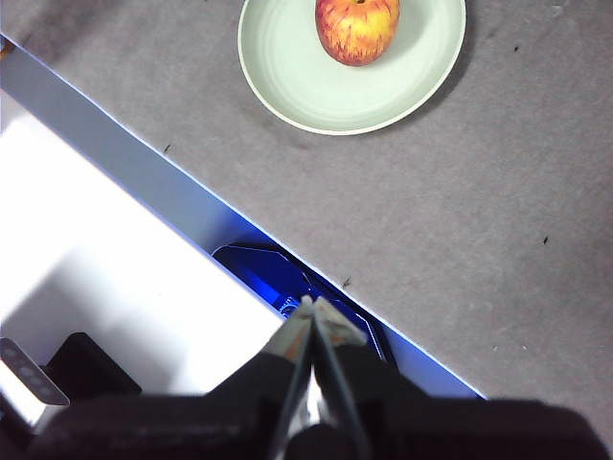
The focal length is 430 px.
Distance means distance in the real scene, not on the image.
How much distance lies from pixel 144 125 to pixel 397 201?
26.1cm

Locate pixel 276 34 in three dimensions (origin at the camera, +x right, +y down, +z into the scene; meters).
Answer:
(-0.037, -0.187, 0.419)

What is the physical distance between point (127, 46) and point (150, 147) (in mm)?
115

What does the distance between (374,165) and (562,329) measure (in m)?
0.20

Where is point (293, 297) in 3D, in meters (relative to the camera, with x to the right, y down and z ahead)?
(-0.048, 0.160, 0.995)

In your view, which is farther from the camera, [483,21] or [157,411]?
[483,21]

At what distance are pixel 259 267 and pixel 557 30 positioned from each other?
0.79 m

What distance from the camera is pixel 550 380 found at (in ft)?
1.08

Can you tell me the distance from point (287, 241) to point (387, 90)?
16.2 cm

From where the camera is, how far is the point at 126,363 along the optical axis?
395 millimetres

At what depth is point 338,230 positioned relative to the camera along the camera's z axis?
0.38 m

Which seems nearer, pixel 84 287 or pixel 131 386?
pixel 131 386

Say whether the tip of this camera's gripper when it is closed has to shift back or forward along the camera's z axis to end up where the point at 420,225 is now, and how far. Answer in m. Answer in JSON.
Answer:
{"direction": "forward", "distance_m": 0.233}

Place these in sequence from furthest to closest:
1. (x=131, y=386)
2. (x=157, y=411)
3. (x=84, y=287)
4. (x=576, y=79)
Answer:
1. (x=84, y=287)
2. (x=131, y=386)
3. (x=576, y=79)
4. (x=157, y=411)

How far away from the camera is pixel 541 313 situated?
0.34 meters

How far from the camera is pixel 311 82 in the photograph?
0.41 m

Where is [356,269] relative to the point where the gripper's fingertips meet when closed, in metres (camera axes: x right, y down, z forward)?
(0.037, 0.010, 0.238)

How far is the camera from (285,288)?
1.01 m

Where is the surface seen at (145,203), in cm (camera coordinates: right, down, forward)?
(-16.5, -2.4, 42.2)

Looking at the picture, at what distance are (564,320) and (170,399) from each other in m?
0.35

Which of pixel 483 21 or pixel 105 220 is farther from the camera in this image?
pixel 105 220

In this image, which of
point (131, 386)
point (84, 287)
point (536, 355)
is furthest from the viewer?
point (84, 287)

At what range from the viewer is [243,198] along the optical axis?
40.2cm

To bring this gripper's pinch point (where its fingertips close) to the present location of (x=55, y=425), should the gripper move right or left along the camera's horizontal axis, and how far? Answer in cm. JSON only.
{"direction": "left", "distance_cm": 3.2}

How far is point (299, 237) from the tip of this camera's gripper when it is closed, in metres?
0.25

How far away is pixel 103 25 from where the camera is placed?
1.509 ft

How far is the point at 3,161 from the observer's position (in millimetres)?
458
